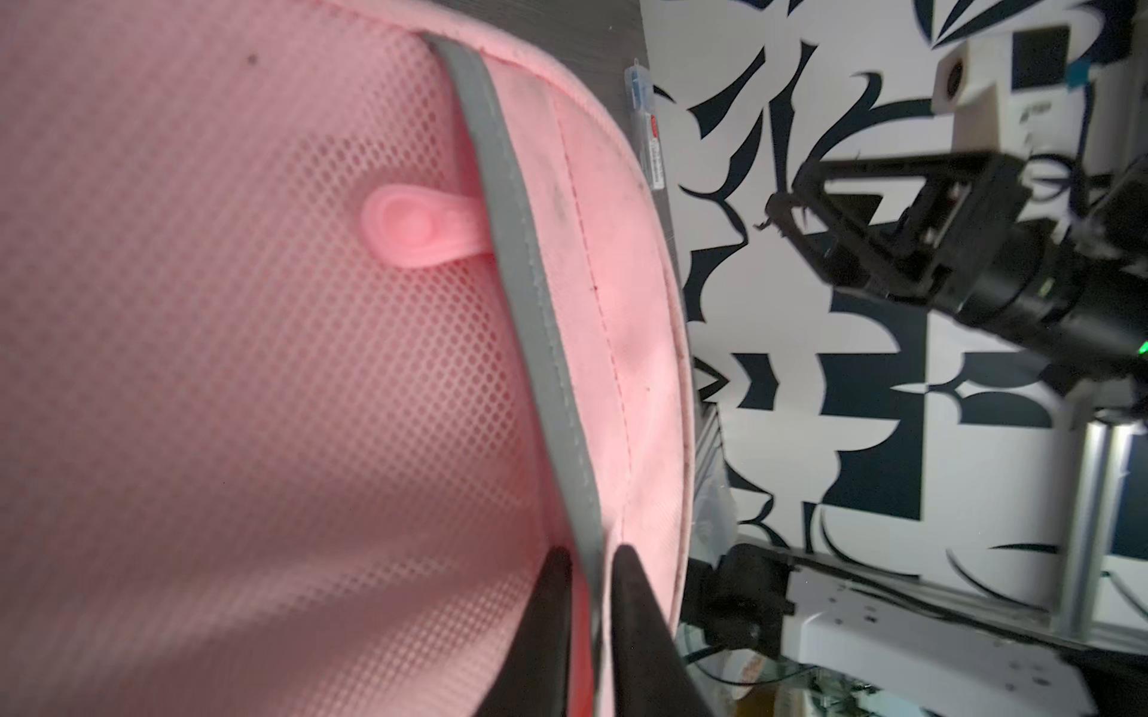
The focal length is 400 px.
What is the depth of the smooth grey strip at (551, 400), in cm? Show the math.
Actual span ≈ 9.8 cm
Edges: (458, 43), (603, 598)
Span in the image = √((603 - 458)² + (598 - 43)²) = 574 px
Distance = focal length × actual span / span in the image = 400 × 9.8 / 574 = 6.8 cm
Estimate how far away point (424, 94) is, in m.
0.067
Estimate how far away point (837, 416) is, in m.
0.606
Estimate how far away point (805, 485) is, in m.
0.674
